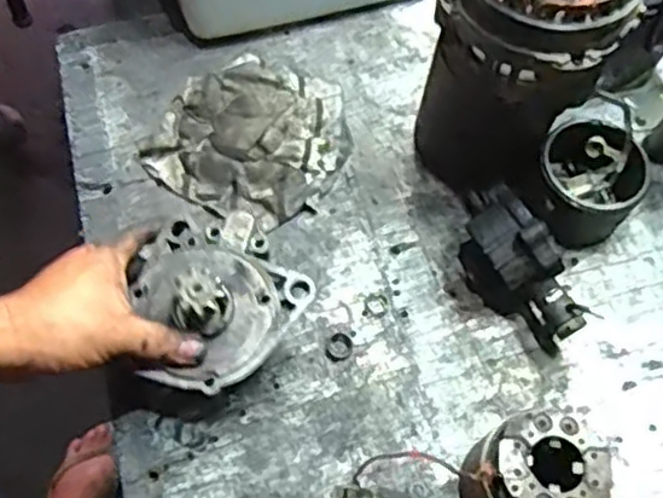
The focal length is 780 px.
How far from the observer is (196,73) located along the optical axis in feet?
2.381

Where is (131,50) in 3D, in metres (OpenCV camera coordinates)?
(-0.195, -0.193, 0.748)

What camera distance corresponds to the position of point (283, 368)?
62.3 cm

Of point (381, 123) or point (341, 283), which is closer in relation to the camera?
point (341, 283)

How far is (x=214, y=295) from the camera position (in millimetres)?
526

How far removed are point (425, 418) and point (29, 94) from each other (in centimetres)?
141.5

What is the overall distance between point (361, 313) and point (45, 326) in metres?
0.258

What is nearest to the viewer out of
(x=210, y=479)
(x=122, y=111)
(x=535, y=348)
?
(x=210, y=479)

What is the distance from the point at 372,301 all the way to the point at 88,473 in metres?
0.902

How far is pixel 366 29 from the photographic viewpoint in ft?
2.525

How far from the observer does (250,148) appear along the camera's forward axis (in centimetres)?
68.3

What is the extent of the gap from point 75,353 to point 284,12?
38.3 cm

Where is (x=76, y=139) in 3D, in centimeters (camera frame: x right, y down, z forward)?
(-23.1, -9.9, 69.6)

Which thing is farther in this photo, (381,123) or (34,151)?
(34,151)

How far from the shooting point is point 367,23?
773 mm

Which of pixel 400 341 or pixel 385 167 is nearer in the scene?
pixel 400 341

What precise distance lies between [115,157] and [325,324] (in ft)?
0.795

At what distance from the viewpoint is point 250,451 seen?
23.42 inches

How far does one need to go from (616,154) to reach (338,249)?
244 mm

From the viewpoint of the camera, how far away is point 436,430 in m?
0.612

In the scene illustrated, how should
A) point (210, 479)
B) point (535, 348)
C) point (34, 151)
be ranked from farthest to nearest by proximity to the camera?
point (34, 151) > point (535, 348) > point (210, 479)

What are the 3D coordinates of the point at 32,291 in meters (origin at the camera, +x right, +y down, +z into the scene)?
(-0.201, 0.029, 0.518)

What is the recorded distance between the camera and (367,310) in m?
0.649
